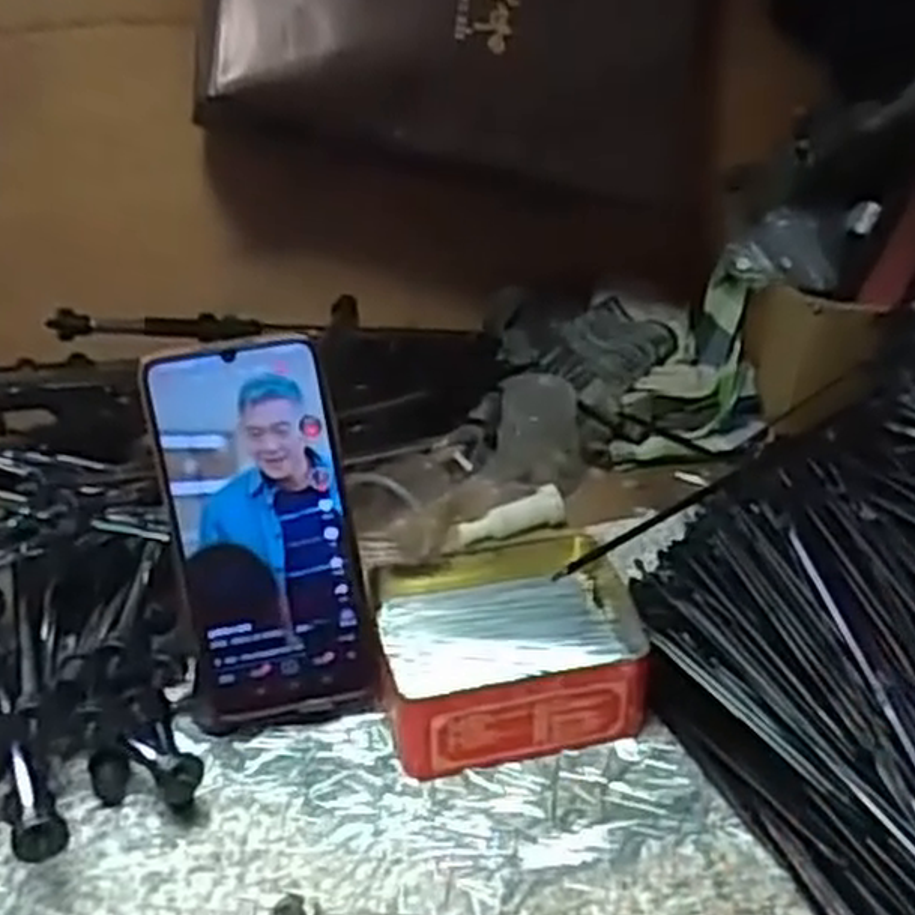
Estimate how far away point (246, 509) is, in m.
0.492
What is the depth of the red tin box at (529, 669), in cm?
54.0
